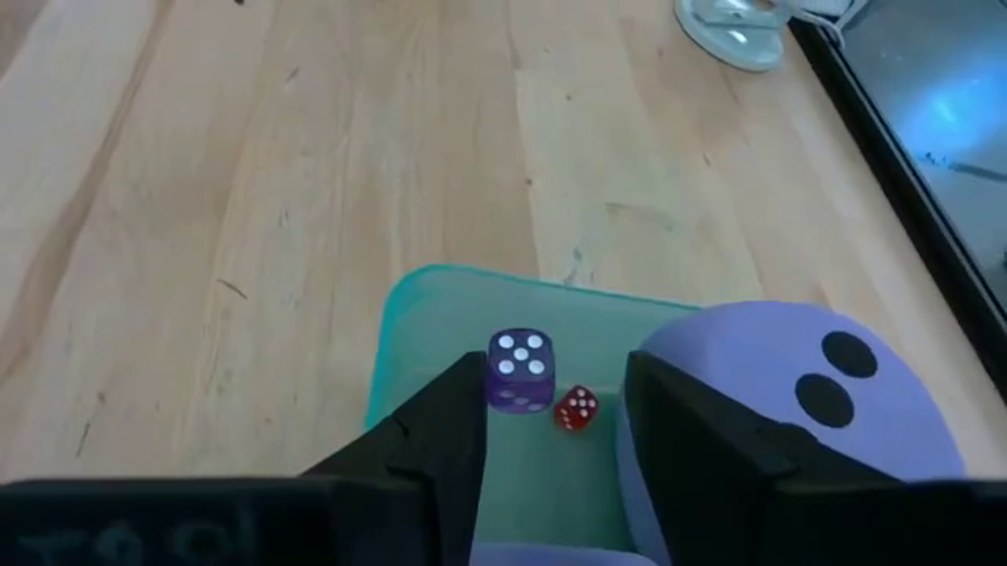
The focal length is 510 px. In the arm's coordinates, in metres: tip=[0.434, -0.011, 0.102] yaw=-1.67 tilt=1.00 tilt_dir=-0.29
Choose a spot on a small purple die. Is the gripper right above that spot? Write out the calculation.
Small purple die: at (520, 370)
Where the gripper would land: (554, 369)
Error right in the image ≈ -0.010 m
Error up in the image ≈ -0.004 m
Image right, in the arm's axes = (cos(yaw), sin(yaw)) = (cos(-1.67), sin(-1.67)) = (-0.099, -0.995)
Image up, in the arm's axes = (-sin(yaw), cos(yaw)) = (0.995, -0.099)
Move = error right × image right + error up × image up = -0.010 × (-0.099, -0.995) + (-0.004) × (0.995, -0.099) = (-0.003, 0.010) m
Goal = tip + move = (0.434, -0.011) + (-0.003, 0.010) = (0.431, -0.001) m
Length of the move = √((-0.003)² + 0.010²) = 0.010 m
Lined up (within 0.02 m)? 0.010 < 0.02, so yes
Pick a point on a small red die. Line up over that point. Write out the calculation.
Small red die: at (575, 407)
Where the gripper would land: (554, 369)
Error right in the image ≈ 0.041 m
Error up in the image ≈ 0.026 m, after correcting for the viewing angle (in raw pixels, the point is below the landing spot)
Image right, in the arm's axes = (cos(yaw), sin(yaw)) = (cos(-1.67), sin(-1.67)) = (-0.099, -0.995)
Image up, in the arm's axes = (-sin(yaw), cos(yaw)) = (0.995, -0.099)
Move = error right × image right + error up × image up = 0.041 × (-0.099, -0.995) + 0.026 × (0.995, -0.099) = (0.022, -0.043) m
Goal = tip + move = (0.434, -0.011) + (0.022, -0.043) = (0.456, -0.054) m
Length of the move = √(0.022² + (-0.043)²) = 0.048 m
Lined up before the move (within 0.02 m)? 0.048 ≥ 0.02, so no
